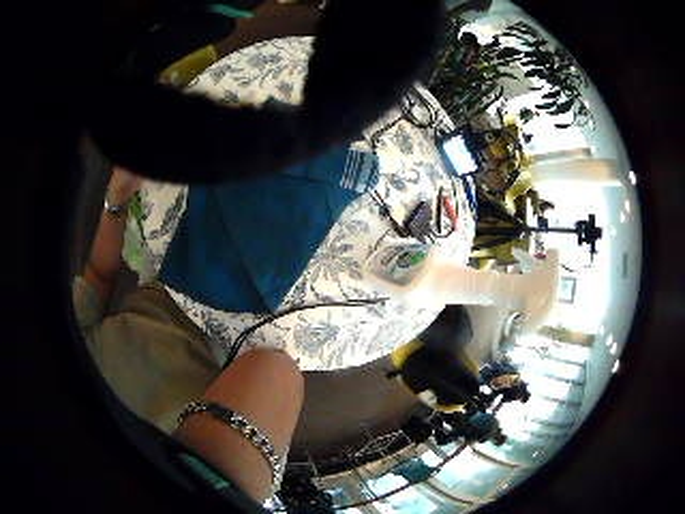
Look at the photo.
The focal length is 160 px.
Question: Which of these two is further from the camera: the surface at (249, 245), the surface at (442, 138)?
Answer: surface at (442, 138)

Question: Measure the surface at (399, 322) to the surface at (249, 245), straight line. In centimeters, please. Roughly is fine. Just the number.
Answer: 35

Question: Please tell me the depth of the surface at (294, 217) as seen from the camera. In centimeters, please. Roughly is fine. Just the number.
Answer: 22

Question: closest to cam between the surface at (399, 322) and the surface at (240, 245)?
Answer: surface at (240, 245)

Question: What's the depth of the surface at (240, 326) in this frame (centimeters)? Roughly is fine. Just the number.
Answer: 21

Question: The surface at (375, 335) is how far from the camera (centimeters)? Roughly is fine. Just the number.
Answer: 32

